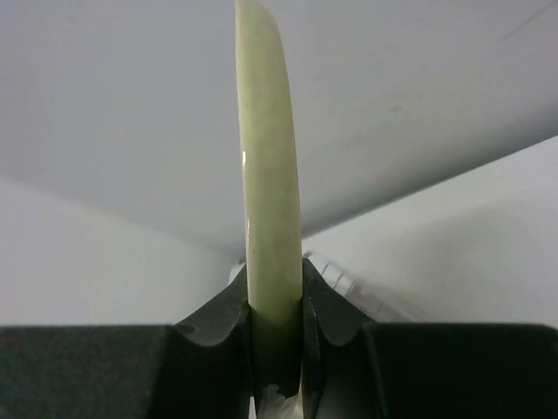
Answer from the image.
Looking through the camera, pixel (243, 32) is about nine centimetres away.
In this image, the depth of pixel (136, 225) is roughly ninety-seven centimetres.
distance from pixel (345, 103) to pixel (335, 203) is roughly twenty-seven centimetres
